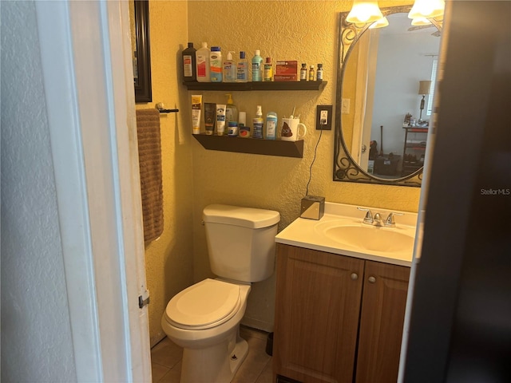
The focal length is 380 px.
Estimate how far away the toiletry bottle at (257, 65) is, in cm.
196.9
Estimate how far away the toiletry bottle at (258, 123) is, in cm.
201.2
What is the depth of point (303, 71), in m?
1.89
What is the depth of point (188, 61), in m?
2.09
